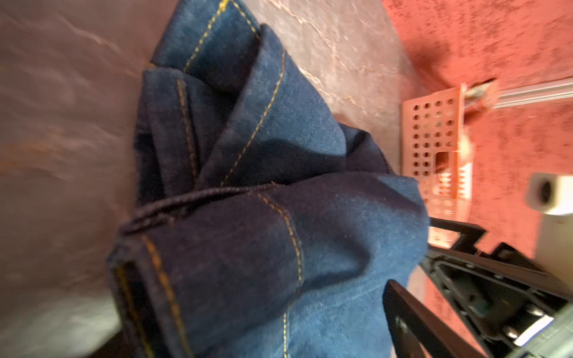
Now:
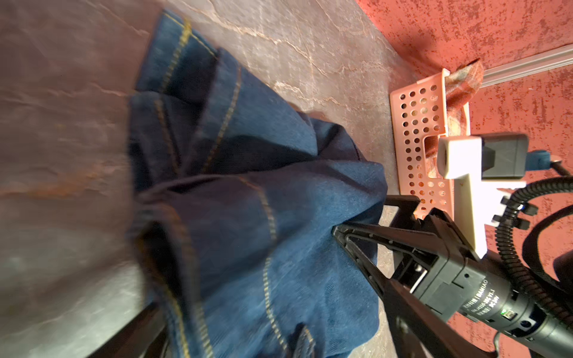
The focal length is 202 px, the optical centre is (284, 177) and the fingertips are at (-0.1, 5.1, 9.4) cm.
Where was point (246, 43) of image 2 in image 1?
[269, 14]
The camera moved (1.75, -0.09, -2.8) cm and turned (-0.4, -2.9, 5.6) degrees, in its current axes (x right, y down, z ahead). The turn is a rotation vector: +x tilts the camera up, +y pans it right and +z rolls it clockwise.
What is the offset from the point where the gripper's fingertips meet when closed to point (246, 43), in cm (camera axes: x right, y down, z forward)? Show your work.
Match in image 1: (269, 14)
Lens distortion: small
Corrected for the turn = (269, 14) rotated by (0.4, 2.9, -5.6) degrees = (263, 14)
Shift in y = 14 − 43 = -29 px
Pixels from centre = 14 − 177 = -163 px
Depth = (focal length × move down − pixels from centre × move ahead) ÷ shift = (202 × (-0.09) − (-163) × (-2.8)) ÷ (-29) = (-18.18 − 456.4) ÷ (-29) = -474.58 ÷ (-29) = 16.4 cm
Right of the camera ≈ -3.0 cm
Down from the camera ≈ -10.2 cm
Offset = (right, down, depth) − fingertips = (-3.0, -10.2, 16.4) − (-0.1, 5.1, 9.4) = (-2.9, -15.3, 7.0) cm
Between the fingers? no
